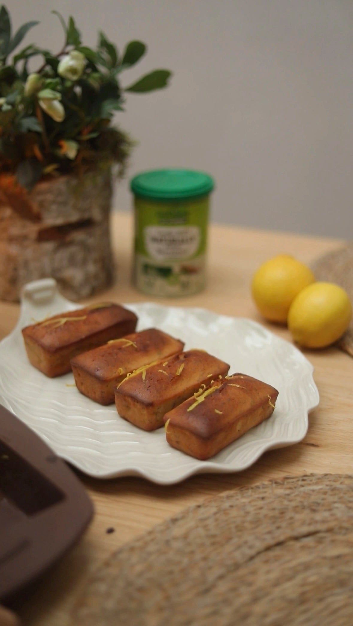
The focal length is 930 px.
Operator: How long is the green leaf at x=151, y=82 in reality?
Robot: approx. 42mm
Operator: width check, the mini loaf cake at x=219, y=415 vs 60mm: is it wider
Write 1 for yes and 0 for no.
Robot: 0
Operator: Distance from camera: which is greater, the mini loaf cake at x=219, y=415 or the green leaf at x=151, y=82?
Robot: the green leaf
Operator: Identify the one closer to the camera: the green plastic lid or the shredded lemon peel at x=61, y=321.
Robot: the shredded lemon peel
